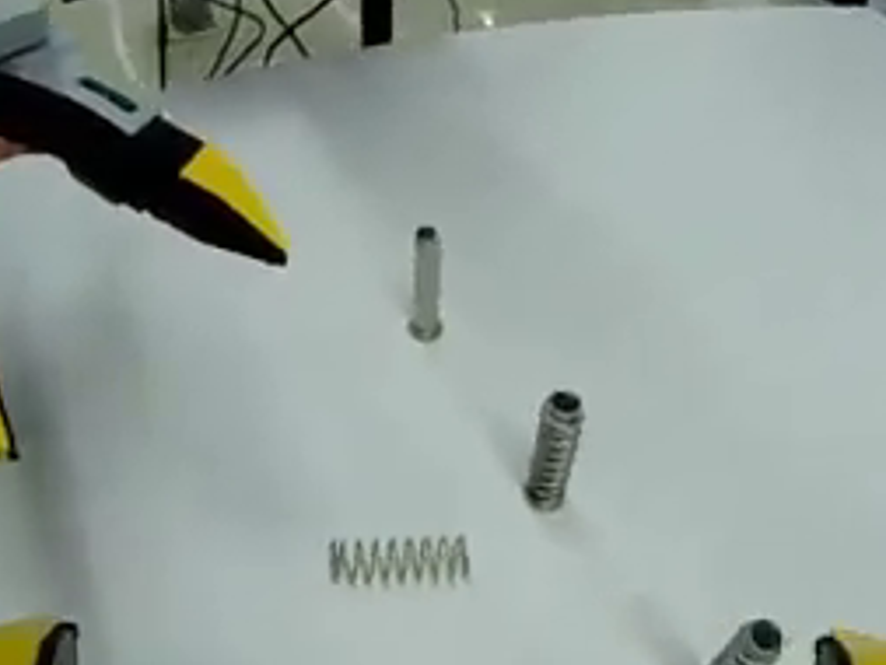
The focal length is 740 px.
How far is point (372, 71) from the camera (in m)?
0.605
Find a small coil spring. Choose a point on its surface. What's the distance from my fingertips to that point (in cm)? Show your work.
Where the fingertips would meet: at (457, 658), depth ≈ 12.5 cm
Small coil spring: at (358, 565), depth ≈ 26.7 cm
Ahead = object depth − fingertip depth = 26.7 − 12.5 = 14.2 cm
Right of the fingertips ≈ -3.3 cm
Down from the fingertips ≈ 3.1 cm
Straight-line distance = √(ahead² + right² + down²) = √(14.2² + (-3.3)² + 3.1²) = 14.9 cm
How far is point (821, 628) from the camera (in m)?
0.243
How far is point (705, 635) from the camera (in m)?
0.245
